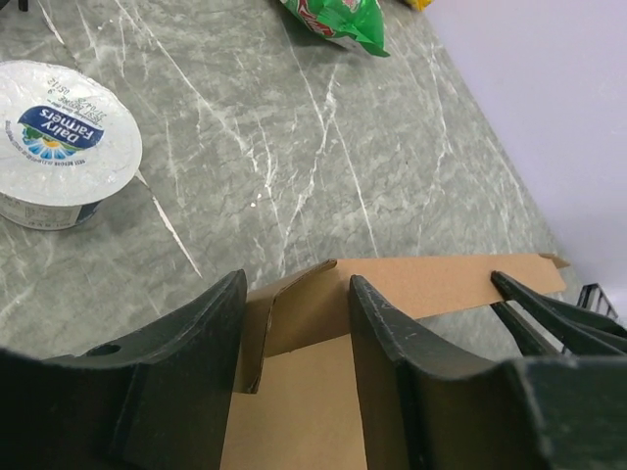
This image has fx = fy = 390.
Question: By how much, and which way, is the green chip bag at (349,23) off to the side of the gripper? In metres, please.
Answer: 0.039 m right

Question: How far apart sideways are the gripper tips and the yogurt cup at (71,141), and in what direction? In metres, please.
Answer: 0.106 m left

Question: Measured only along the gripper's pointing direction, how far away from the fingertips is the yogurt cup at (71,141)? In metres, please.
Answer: around 0.063 m

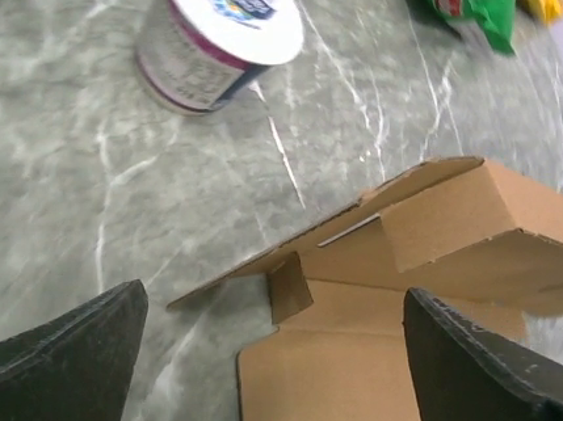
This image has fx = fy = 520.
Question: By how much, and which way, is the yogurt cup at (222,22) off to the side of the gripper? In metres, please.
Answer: 0.026 m left

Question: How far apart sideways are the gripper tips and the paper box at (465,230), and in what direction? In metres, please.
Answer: 0.063 m right

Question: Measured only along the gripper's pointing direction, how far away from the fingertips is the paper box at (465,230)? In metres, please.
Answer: around 0.030 m

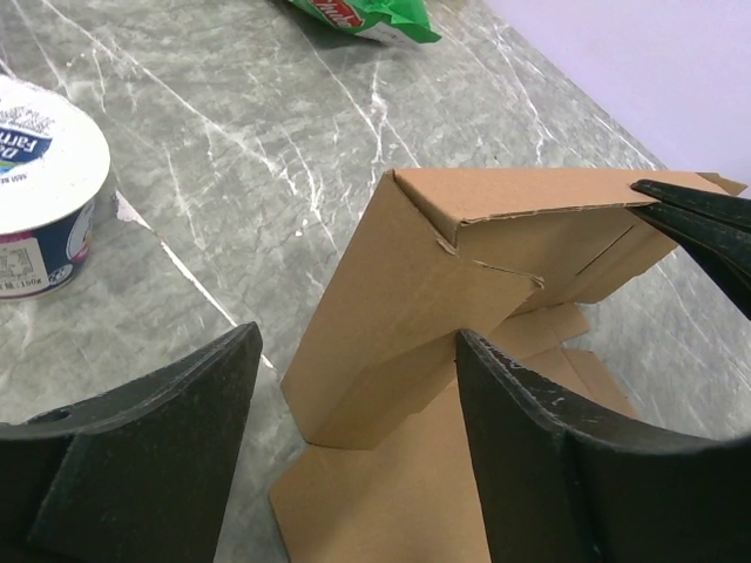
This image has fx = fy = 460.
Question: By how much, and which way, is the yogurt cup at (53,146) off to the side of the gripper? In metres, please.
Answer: 0.109 m left

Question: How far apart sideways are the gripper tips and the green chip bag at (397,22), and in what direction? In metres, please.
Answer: 0.021 m right

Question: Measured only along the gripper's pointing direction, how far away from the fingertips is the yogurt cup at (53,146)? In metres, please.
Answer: around 0.058 m

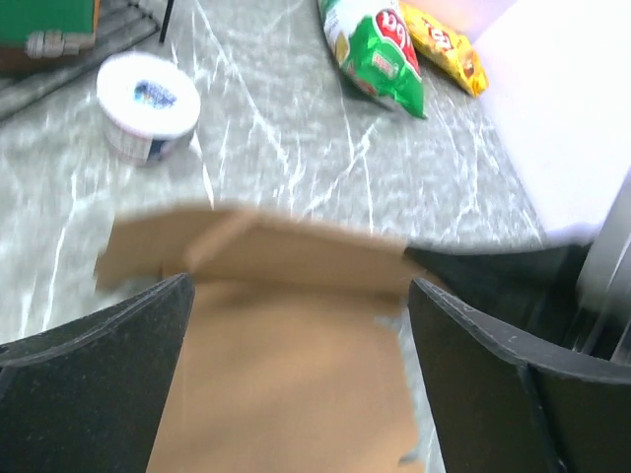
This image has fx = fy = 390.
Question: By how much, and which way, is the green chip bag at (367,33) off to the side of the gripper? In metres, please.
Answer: 0.063 m right

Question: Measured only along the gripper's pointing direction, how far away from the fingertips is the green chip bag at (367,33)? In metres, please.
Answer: around 0.391 m

